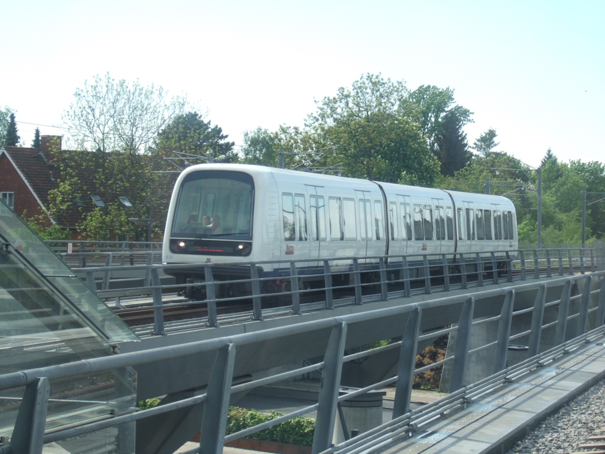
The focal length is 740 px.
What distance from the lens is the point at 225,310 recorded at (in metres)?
14.8

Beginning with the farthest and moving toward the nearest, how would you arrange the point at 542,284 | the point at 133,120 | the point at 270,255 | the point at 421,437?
the point at 133,120, the point at 270,255, the point at 542,284, the point at 421,437

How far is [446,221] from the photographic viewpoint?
24422mm

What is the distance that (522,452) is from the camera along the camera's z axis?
5.02 metres

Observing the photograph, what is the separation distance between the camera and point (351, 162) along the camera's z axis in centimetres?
5409

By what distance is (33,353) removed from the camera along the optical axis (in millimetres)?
5562

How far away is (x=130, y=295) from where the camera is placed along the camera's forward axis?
15703mm

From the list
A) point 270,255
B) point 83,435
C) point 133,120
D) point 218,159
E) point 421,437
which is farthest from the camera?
point 218,159

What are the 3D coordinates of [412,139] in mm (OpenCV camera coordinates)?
(8130, -6509, 54969)

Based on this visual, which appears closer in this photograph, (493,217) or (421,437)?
(421,437)

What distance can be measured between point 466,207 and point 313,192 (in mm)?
10276

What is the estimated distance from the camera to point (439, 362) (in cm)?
573

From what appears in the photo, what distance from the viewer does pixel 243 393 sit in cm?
538

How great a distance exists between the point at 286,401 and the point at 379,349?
27.9 meters

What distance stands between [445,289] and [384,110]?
3805 centimetres

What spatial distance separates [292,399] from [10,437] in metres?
29.5

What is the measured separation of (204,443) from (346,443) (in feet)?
4.02

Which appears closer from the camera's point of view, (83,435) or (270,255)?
(83,435)

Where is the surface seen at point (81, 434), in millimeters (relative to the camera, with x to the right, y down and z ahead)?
(-784, 734, 2627)

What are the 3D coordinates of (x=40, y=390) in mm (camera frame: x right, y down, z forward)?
(-867, 540, 2451)

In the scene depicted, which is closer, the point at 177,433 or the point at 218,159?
the point at 177,433

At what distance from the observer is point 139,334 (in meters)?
10.4

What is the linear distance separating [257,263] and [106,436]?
386 inches
